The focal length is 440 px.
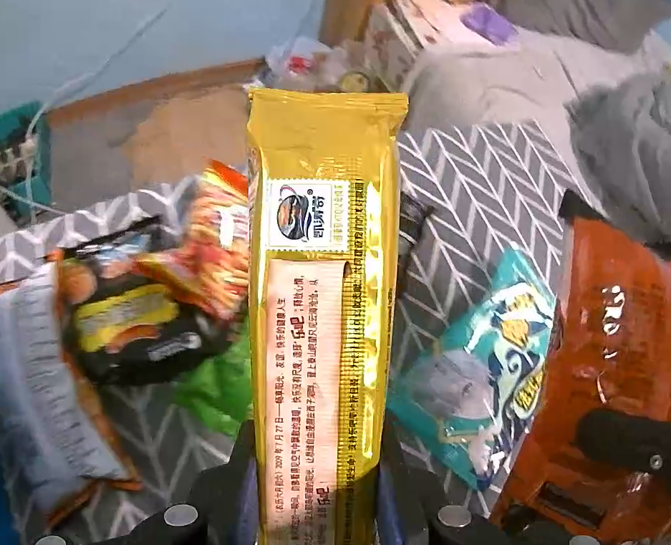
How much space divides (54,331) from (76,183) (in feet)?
3.523

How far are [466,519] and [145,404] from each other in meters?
0.228

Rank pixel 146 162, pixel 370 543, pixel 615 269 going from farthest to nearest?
pixel 146 162
pixel 615 269
pixel 370 543

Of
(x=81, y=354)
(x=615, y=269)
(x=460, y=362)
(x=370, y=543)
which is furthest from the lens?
(x=460, y=362)

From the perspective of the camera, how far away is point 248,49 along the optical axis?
127.7cm

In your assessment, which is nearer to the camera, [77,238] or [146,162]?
[77,238]

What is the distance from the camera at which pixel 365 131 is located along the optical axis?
3.99 inches

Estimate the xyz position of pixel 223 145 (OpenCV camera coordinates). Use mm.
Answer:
(-323, -376, 1219)

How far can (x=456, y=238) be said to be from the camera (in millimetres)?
346

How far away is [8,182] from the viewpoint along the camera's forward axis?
930mm

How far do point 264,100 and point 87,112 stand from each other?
4.614 ft

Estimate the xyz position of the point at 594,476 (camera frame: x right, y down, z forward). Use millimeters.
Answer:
(112, 83, 148)

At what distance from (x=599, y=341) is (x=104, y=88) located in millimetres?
1427

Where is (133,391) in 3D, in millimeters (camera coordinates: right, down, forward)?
(-127, 73, 248)

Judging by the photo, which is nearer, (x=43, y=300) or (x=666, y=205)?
(x=43, y=300)

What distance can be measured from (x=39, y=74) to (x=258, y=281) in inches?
52.83

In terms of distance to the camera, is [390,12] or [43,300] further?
[390,12]

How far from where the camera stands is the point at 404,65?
100.3cm

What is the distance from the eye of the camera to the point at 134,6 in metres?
0.955

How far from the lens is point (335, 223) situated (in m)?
0.099

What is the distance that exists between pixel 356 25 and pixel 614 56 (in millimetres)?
938

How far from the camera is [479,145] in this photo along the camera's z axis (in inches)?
15.89

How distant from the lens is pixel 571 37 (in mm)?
1159
